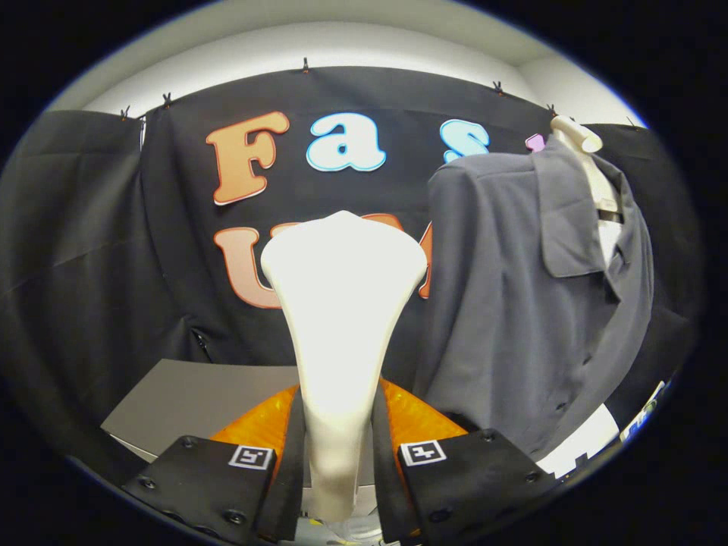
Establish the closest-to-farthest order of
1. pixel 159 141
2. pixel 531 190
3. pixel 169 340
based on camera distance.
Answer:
pixel 531 190, pixel 159 141, pixel 169 340

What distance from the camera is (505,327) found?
0.191 m

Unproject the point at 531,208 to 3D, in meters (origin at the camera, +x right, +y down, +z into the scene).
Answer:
(0.154, -0.066, 0.176)

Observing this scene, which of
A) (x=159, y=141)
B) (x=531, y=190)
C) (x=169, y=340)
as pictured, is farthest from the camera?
(x=169, y=340)

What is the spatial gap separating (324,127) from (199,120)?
0.470m

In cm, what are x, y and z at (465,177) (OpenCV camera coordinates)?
(9.0, -9.4, 18.2)

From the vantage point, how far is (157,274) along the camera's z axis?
0.691 meters

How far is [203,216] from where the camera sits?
2.281 feet

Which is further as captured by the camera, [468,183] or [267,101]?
[267,101]

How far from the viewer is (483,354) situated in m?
0.191

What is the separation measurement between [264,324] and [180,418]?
0.616 meters

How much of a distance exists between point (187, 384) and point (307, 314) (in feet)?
1.644

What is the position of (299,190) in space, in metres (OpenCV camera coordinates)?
(-0.197, -0.300, 0.713)

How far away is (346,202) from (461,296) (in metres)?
0.626

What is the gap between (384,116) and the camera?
65.0 cm

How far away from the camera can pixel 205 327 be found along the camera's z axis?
86.1cm

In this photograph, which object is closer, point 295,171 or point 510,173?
point 510,173

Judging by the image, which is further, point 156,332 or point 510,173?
point 156,332

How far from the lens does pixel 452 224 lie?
7.86 inches

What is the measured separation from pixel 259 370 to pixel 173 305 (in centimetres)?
66.5

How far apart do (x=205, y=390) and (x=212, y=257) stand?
583mm

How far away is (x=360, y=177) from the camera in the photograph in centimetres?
71.9

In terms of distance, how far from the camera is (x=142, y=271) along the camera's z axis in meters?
0.619
